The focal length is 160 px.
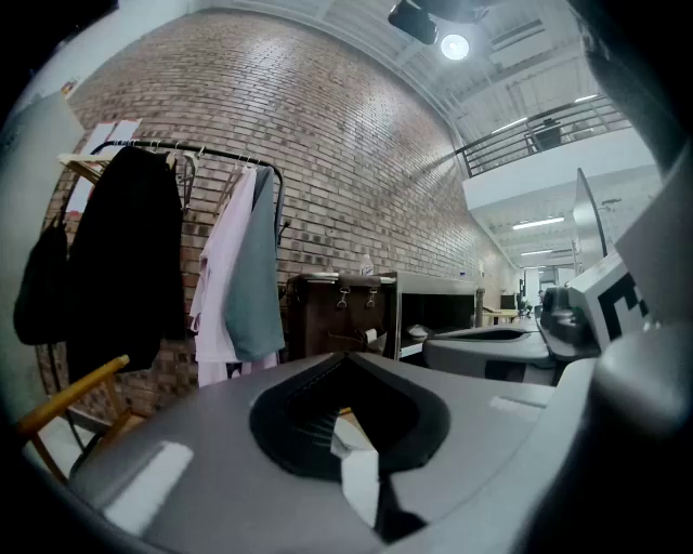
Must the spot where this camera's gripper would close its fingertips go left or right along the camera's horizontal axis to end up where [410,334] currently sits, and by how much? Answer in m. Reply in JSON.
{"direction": "right", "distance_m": 0.318}

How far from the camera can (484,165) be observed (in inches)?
94.88

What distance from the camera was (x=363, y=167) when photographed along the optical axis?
1.158 metres

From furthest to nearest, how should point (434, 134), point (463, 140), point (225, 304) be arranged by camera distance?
point (463, 140) → point (434, 134) → point (225, 304)

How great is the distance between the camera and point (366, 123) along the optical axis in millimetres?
1250

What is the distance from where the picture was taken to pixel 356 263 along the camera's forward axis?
1.051 meters

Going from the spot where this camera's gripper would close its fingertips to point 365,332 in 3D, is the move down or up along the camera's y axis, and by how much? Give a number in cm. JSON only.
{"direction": "down", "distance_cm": 11.9}

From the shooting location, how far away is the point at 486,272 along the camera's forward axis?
284.4 centimetres

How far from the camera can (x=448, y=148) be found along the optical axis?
2453 millimetres

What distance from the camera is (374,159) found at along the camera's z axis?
1.238 meters

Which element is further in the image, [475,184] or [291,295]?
[475,184]

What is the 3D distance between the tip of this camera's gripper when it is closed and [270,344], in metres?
0.316

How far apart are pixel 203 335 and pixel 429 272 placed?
167.4cm

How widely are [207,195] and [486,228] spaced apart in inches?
178.60

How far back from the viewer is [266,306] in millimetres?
349

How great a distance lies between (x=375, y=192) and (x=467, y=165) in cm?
327.7

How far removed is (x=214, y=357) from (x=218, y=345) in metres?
0.028

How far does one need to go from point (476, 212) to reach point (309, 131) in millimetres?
3160

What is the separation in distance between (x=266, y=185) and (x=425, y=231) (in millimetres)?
1545

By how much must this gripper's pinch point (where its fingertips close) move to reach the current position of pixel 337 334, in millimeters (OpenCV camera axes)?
(-38, 133, 374)

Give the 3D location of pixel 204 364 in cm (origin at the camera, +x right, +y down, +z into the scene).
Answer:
(-40.7, 25.6, 34.2)

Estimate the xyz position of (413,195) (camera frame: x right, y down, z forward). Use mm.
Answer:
(664, -800, 1490)

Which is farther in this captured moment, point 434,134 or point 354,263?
point 434,134

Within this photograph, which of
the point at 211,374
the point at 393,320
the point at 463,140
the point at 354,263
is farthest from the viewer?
the point at 463,140

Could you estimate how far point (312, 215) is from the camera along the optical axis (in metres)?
0.911

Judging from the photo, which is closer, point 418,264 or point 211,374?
point 211,374

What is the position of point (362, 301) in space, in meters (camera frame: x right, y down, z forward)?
(0.048, 0.087, 0.520)
